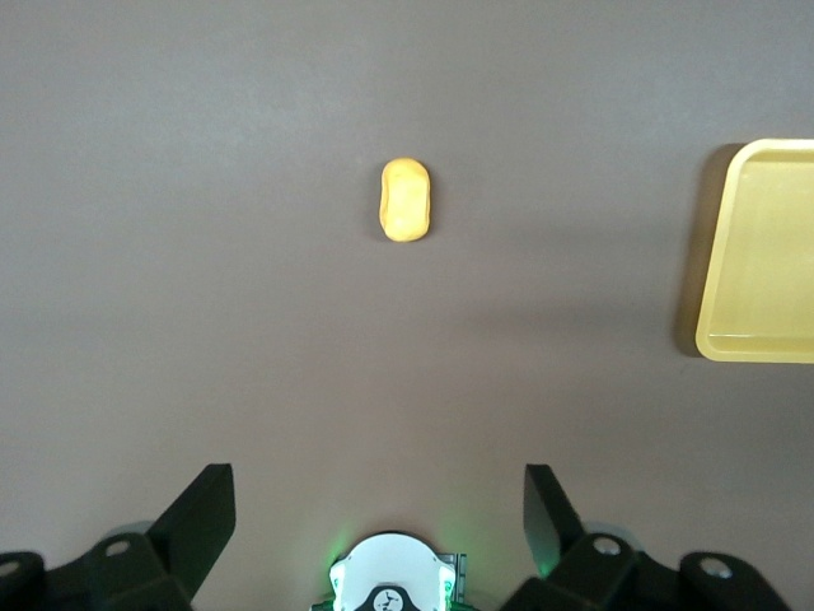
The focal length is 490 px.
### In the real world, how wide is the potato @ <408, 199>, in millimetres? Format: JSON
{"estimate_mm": 54}

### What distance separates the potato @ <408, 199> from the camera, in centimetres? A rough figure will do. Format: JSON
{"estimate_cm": 53}

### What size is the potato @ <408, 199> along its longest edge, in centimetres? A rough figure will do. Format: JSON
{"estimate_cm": 9}

